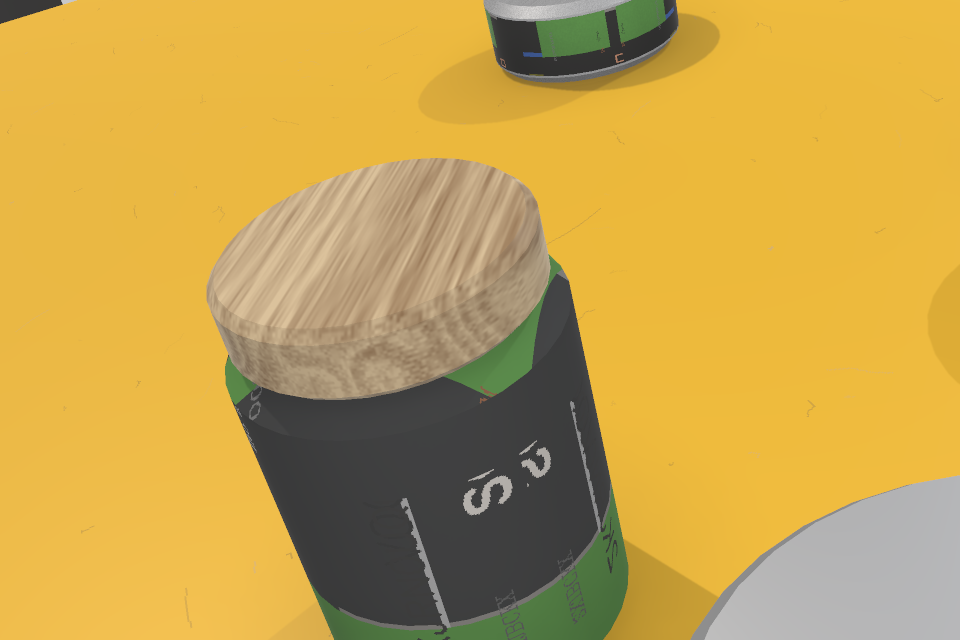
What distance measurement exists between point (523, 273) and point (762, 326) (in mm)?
148

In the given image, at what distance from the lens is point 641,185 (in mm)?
410

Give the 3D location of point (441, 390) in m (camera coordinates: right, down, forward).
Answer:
(-0.006, 0.012, 0.194)

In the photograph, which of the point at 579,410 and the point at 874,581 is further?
the point at 579,410

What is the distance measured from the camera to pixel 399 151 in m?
0.481

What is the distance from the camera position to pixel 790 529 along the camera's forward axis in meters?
0.261

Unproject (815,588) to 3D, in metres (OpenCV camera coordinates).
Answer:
(0.032, 0.026, 0.110)

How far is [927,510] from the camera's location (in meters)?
0.115

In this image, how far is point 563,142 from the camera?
1.487 feet

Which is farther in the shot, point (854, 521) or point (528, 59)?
point (528, 59)

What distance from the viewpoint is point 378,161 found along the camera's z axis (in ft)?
1.565

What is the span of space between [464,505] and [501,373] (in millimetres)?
25

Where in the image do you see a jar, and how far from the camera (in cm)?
(423, 406), 19.3 cm

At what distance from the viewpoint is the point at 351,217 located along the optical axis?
0.217m

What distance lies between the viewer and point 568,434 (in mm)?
213

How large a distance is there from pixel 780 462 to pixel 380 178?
123mm

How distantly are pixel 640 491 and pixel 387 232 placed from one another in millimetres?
108

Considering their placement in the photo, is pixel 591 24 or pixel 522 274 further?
pixel 591 24
